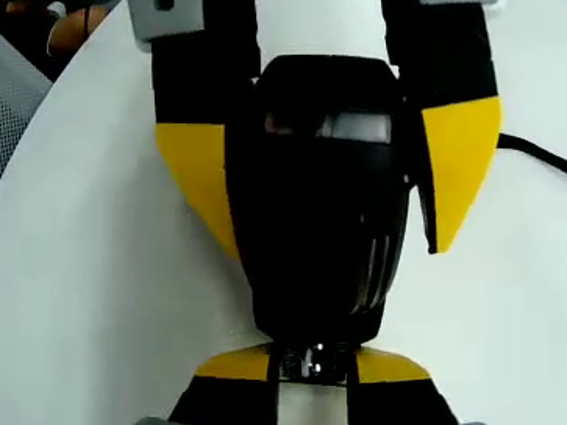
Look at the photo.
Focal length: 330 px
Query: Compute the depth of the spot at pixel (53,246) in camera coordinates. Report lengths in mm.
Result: 160
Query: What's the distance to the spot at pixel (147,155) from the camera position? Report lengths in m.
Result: 0.183
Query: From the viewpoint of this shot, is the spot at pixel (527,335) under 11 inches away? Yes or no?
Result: yes
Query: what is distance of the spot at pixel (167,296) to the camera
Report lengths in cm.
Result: 14.3
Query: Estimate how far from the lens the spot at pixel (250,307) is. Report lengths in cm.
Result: 13.8
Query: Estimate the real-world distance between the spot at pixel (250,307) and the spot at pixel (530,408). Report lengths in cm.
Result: 14.0
